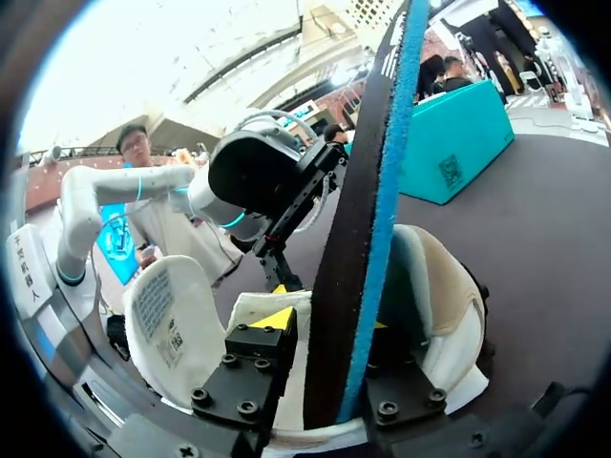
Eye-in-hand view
Input: delta depth the point at 265,86 vs the point at 284,280? No need to be exact.
Output: Around 510 cm deeper.
Input: Measure how far the point at 413,233 and the point at 284,280 are from each other. No need to be exact.
Output: 12 cm or so.
Input: The point at 413,233 is how far from the camera? No need to be exact.
Output: Maybe 8 cm.
Input: What's the camera depth reading for the point at 318,101? No need to be exact.
Output: Somewhere near 606 cm.
Input: Estimate depth: the point at 319,234. No need to be exact.
Output: Roughly 50 cm from the viewpoint.
